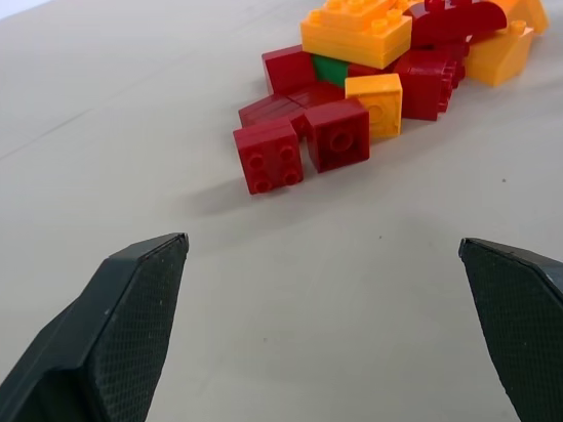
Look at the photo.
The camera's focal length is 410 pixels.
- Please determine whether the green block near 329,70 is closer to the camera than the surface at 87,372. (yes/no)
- no
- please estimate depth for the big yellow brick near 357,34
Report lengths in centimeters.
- 22.2 cm
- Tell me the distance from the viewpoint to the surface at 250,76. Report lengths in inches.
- 11.8 in
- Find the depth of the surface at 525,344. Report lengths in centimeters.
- 7.3 cm
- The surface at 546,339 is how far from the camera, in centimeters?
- 6.7 cm
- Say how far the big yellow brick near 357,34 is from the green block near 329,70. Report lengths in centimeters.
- 3.1 cm
